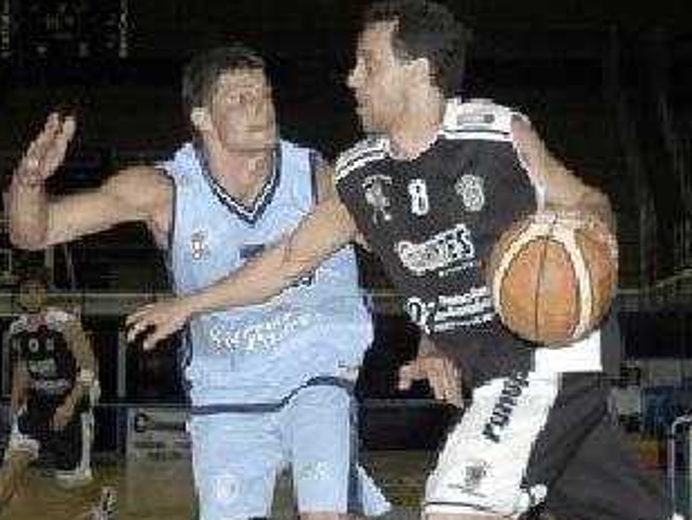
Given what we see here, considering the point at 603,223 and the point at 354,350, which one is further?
the point at 354,350

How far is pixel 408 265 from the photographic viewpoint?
14.5 ft

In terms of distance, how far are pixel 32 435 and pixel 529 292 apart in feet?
27.8

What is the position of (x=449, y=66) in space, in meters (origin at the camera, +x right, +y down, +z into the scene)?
(0.23, -0.43, 4.22)

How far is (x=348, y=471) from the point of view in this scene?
4.99m

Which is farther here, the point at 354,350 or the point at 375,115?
the point at 354,350

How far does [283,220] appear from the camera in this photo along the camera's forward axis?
526 centimetres

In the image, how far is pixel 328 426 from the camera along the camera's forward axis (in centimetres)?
499

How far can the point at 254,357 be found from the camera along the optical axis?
16.6 feet

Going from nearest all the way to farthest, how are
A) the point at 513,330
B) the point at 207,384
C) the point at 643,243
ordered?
the point at 513,330, the point at 207,384, the point at 643,243

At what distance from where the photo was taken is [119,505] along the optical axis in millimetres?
15358

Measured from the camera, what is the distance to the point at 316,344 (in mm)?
5073

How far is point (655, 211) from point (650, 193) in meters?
0.33

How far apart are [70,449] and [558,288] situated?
10.8m

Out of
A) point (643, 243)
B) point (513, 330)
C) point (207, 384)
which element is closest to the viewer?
point (513, 330)

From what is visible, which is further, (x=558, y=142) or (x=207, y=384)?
(x=558, y=142)

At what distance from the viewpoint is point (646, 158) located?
29780mm

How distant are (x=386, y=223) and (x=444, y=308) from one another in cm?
23

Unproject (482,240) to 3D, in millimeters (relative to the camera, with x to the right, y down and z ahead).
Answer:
(305, -43, 4297)

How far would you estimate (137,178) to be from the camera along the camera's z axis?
202 inches

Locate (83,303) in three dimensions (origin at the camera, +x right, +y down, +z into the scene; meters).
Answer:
(-3.42, 0.57, 25.09)

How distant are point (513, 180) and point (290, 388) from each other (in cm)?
106

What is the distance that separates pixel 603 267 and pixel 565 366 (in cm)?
26
